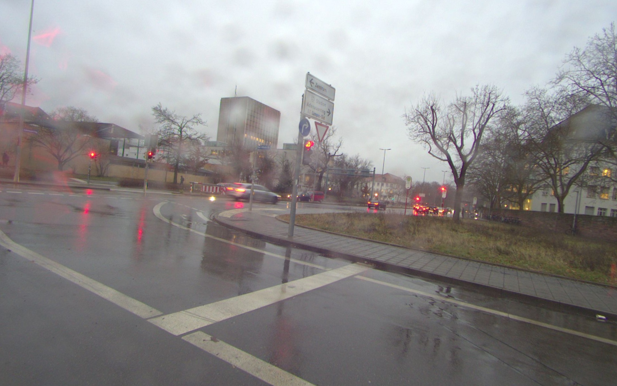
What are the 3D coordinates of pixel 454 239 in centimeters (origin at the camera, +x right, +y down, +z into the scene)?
(540, 167, 1229)

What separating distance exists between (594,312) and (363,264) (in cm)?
462

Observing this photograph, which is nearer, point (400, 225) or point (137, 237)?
point (137, 237)

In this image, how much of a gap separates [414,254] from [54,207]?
39.1 feet

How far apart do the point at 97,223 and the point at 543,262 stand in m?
13.5

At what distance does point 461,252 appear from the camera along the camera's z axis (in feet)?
35.8

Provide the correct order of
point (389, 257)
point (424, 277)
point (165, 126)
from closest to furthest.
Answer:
point (424, 277), point (389, 257), point (165, 126)

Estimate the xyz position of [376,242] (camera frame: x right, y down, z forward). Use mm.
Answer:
(2396, 1669, 11682)

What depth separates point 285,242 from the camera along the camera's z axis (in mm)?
10204

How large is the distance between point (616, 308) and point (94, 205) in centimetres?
1613

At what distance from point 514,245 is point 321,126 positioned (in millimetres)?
8649

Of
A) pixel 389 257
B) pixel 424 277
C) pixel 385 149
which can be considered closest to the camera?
pixel 424 277

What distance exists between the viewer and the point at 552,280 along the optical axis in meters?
8.49

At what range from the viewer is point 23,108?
1049 cm

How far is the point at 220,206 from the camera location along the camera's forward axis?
31.5 meters

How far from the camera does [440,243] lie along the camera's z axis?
11937mm

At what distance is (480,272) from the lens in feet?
28.2

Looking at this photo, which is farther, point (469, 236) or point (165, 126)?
point (165, 126)

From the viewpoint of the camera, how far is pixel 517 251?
11100 mm

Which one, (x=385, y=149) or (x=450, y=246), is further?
(x=385, y=149)

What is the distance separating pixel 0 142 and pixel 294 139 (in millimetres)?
9139

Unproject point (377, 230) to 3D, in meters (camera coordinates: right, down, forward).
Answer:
(2.85, 1.48, 13.75)

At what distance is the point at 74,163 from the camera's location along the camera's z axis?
161ft
